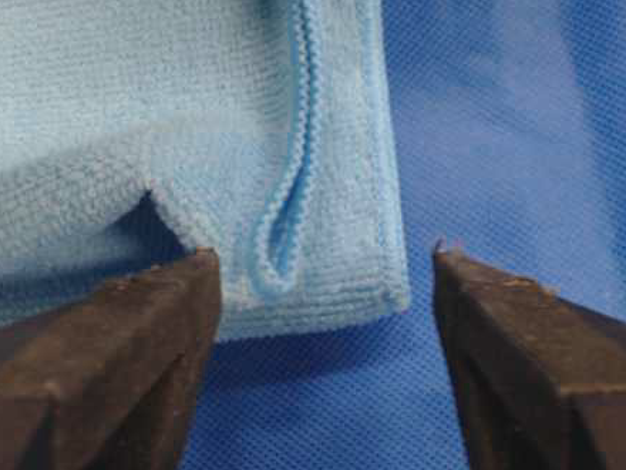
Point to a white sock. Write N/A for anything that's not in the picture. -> N/A
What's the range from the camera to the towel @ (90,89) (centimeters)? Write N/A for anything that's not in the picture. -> That's 18.5 cm.
